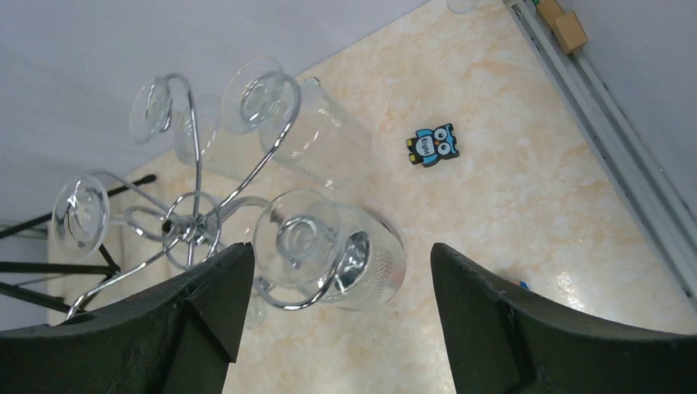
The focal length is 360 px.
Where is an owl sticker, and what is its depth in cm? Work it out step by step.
Location: (431, 147)
Edges: (410, 151), (456, 141)
Size in pixels = √((456 - 410)² + (151 - 141)²) = 47 px
Actual size ≈ 6.6 cm
Distance from the camera = focal length · actual size / size in pixels = 360 · 6.6 / 47 = 50.6 cm
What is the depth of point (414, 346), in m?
0.484
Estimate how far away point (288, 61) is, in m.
0.636
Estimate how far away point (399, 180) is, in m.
0.544
